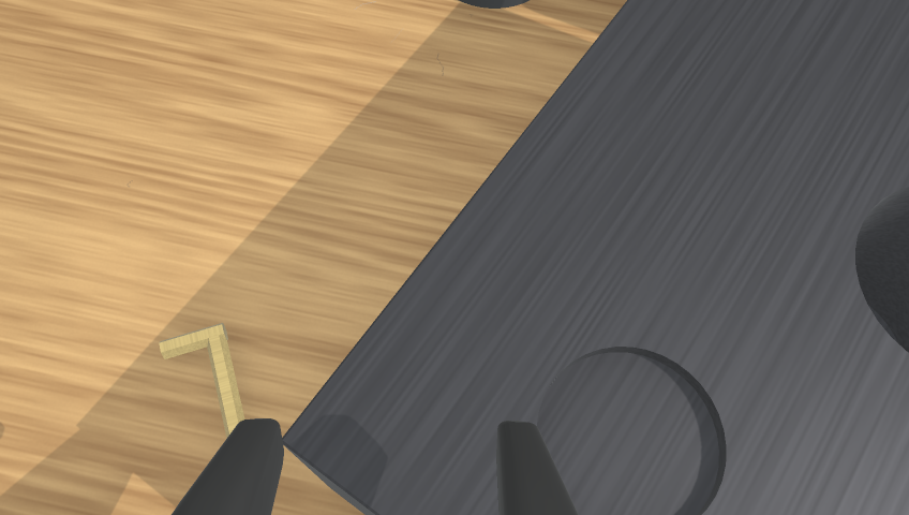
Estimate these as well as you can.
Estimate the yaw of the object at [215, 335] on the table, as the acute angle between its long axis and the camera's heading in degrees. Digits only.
22
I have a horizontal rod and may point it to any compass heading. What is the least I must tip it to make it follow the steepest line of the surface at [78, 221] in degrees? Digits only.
0
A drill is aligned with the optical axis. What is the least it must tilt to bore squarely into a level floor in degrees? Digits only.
23
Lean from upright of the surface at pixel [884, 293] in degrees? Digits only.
0
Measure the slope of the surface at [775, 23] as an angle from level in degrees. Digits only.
0
